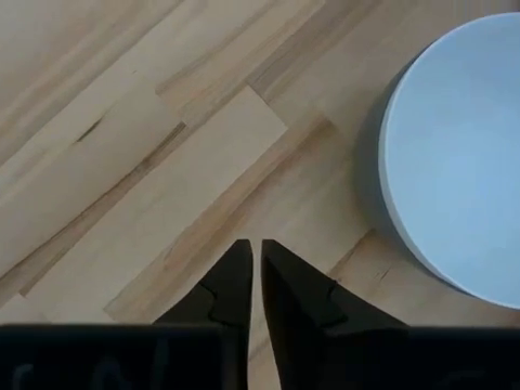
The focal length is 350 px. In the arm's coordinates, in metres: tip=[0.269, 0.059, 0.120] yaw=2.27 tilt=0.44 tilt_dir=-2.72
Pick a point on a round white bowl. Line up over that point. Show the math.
Round white bowl: at (476, 135)
Spot straight below the gripper: (218, 241)
Error right in the image ≈ 0.143 m
Error up in the image ≈ 0.061 m
Image right, in the arm's axes = (cos(yaw), sin(yaw)) = (cos(2.27), sin(2.27)) = (-0.644, 0.765)
Image up, in the arm's axes = (-sin(yaw), cos(yaw)) = (-0.765, -0.644)
Move = error right * image right + error up * image up = 0.143 * (-0.644, 0.765) + 0.061 * (-0.765, -0.644) = (-0.139, 0.070) m
Target = tip + move = (0.269, 0.059) + (-0.139, 0.070) = (0.130, 0.129) m
Distance to move = sqrt((-0.139)^2 + 0.070^2) = 0.156 m
Lined up already (within 0.02 m)? 0.156 >= 0.02, so no
